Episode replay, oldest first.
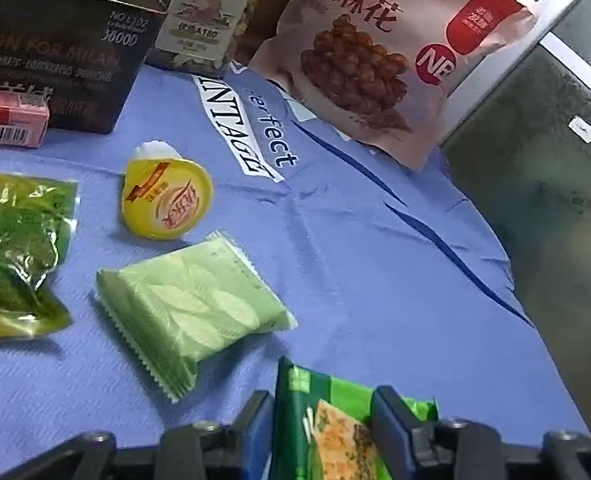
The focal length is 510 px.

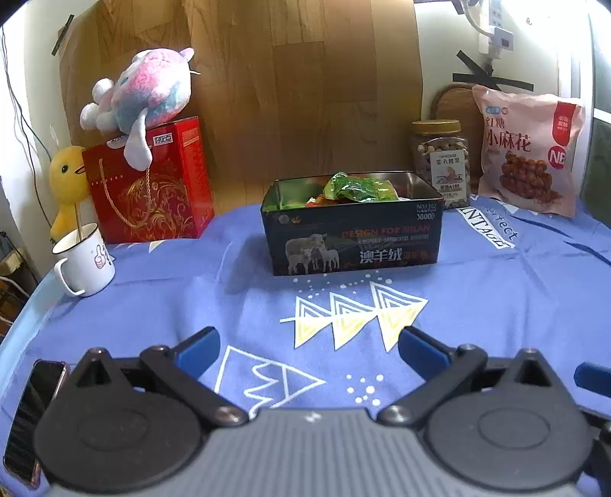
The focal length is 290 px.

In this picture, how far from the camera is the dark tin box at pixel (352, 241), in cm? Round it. 31 cm
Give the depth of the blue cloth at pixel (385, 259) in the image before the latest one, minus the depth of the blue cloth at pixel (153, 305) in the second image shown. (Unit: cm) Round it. 8 cm
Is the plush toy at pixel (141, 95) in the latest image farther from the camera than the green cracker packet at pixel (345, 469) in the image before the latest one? Yep
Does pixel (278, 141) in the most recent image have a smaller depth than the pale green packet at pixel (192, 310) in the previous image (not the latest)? Nope
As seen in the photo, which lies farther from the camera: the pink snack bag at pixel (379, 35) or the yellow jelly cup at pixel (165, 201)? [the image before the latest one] The pink snack bag
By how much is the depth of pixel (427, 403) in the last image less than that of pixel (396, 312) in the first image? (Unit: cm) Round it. 28 cm
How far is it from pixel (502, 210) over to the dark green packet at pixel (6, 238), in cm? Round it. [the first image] 59 cm
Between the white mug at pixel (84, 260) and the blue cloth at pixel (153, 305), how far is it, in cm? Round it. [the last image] 14 cm
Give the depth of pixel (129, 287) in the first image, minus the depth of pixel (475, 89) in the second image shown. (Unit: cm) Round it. -21 cm
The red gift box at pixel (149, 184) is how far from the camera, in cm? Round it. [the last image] 38 cm
